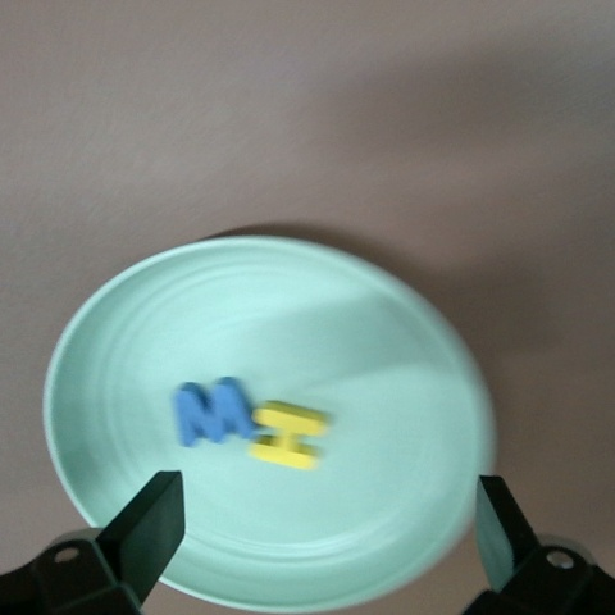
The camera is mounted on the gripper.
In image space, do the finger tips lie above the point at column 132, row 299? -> No.
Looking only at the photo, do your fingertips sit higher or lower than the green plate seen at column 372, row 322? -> The fingertips are lower in the photo.
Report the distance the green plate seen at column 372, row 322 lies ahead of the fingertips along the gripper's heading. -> Close to 0.060 meters.
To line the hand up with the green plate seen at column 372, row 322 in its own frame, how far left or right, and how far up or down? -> Go 0.014 meters right and 0.053 meters up.
